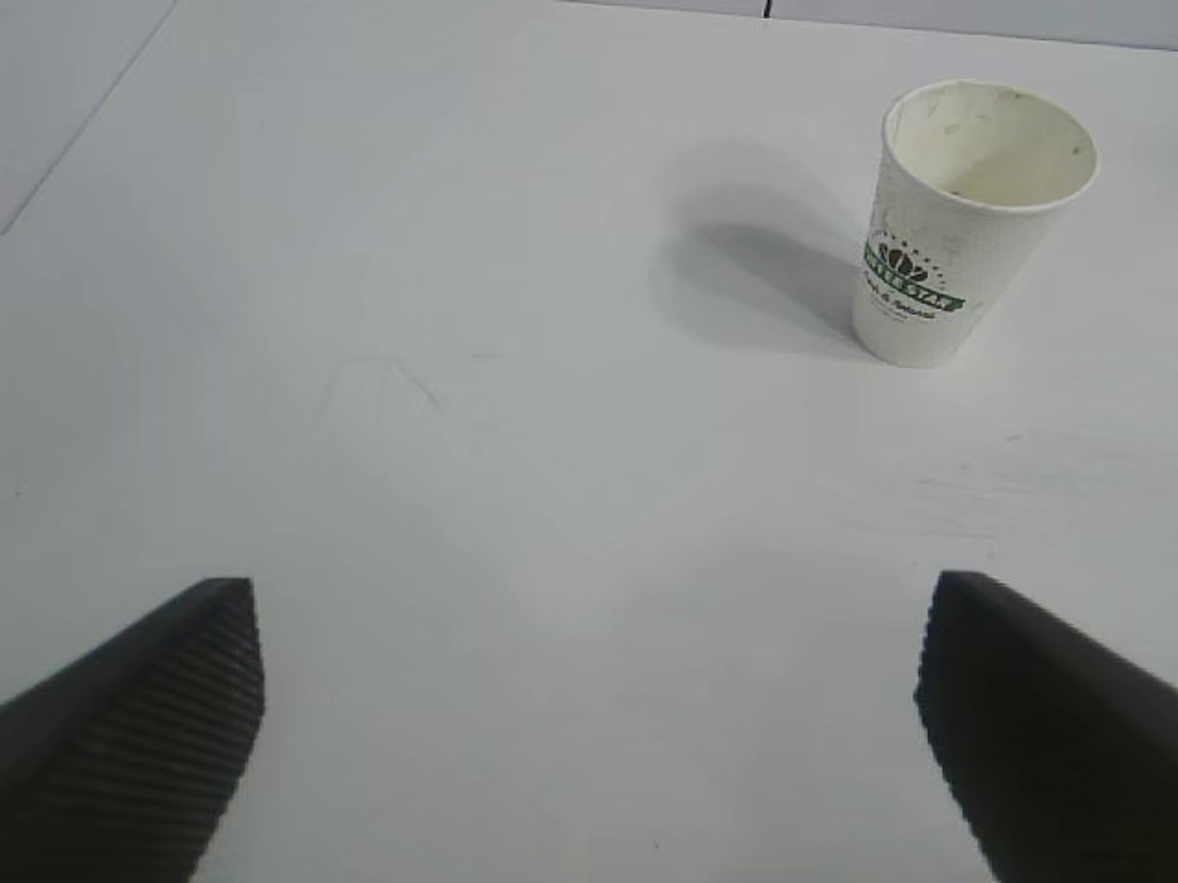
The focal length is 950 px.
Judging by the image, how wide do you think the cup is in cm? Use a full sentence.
The cup is approximately 7.7 cm in width.

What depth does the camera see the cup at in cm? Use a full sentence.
Along the camera's viewing axis, the cup is 45.6 cm out.

